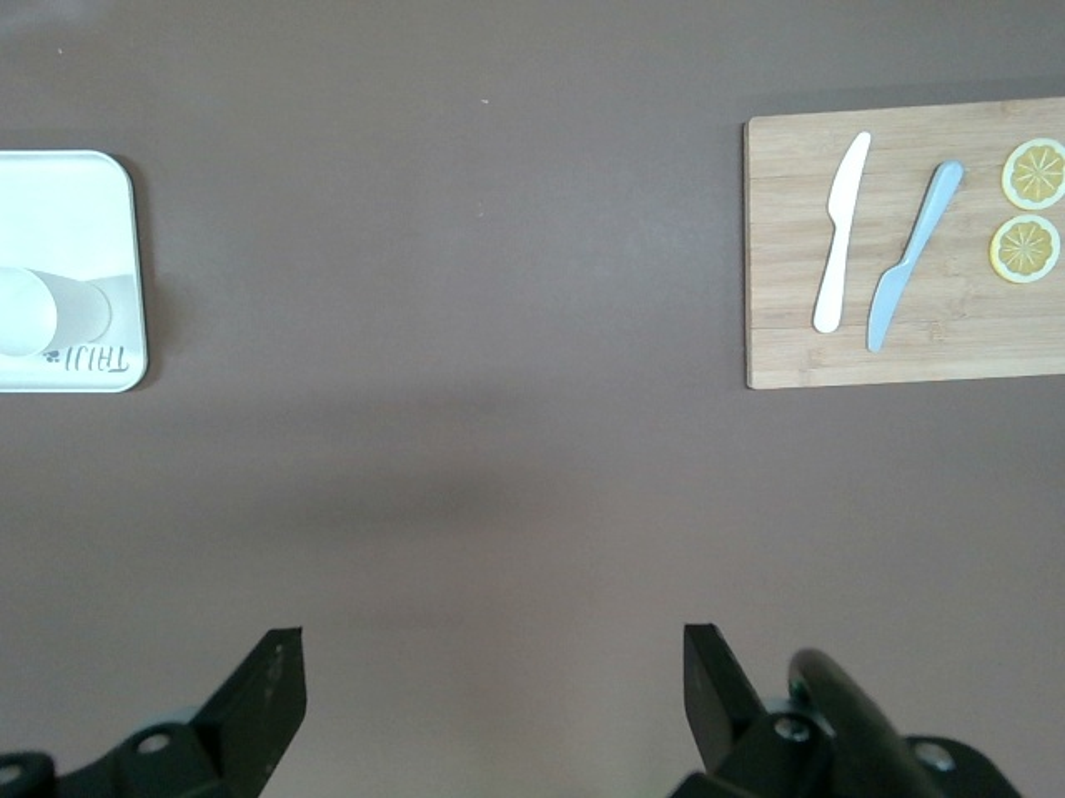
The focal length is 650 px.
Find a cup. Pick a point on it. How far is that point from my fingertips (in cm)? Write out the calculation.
Where the fingertips would meet: pixel (494, 635), depth ≈ 16.4 cm
Cup: pixel (42, 306), depth ≈ 52.5 cm
Ahead = object depth − fingertip depth = 52.5 − 16.4 = 36.1 cm
Right of the fingertips ≈ -39.6 cm
Down from the fingertips ≈ -13.8 cm
Total distance = √(ahead² + right² + down²) = √(36.1² + (-39.6)² + (-13.8)²) = 55.3 cm
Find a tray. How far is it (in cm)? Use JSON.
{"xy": [67, 200], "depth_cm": 58.8}
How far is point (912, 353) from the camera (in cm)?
58.2
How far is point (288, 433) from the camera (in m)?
0.619
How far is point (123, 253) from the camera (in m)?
0.594
